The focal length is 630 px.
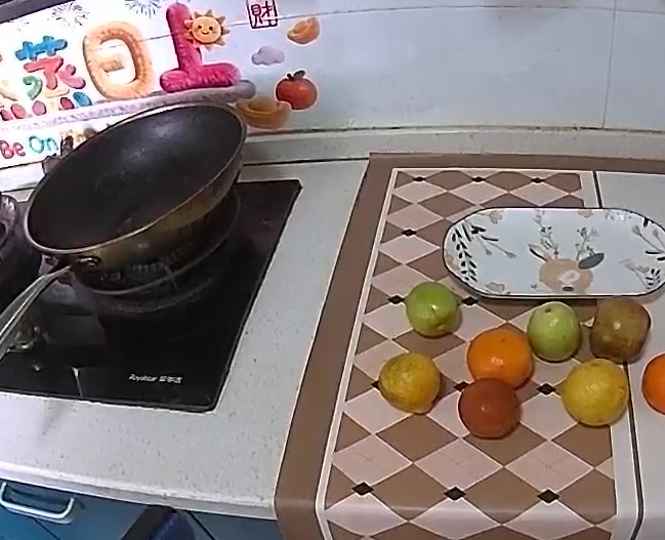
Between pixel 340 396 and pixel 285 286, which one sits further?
pixel 285 286

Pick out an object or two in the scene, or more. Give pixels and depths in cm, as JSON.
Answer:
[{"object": "desk", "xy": [204, 419], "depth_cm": 64.3}]

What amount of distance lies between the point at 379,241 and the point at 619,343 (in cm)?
33.8

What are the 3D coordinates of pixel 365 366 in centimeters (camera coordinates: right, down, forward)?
(3.4, 10.1, 65.5)

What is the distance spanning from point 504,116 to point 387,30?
0.211 metres

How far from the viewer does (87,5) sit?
864mm

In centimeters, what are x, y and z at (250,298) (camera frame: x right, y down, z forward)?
(-10.0, 3.4, 76.2)

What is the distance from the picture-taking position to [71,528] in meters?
0.755

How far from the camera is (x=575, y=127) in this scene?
85.3 cm

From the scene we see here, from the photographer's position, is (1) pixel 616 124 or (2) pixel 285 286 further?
(1) pixel 616 124

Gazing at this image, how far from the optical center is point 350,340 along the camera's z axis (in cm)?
68.6

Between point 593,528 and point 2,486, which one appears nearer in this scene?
point 593,528

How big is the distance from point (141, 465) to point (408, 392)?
289mm

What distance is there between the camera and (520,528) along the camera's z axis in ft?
1.645

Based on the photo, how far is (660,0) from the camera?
0.690m

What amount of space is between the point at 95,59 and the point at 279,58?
0.313 meters

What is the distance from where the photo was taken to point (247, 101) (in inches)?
37.08

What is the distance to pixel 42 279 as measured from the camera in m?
0.631
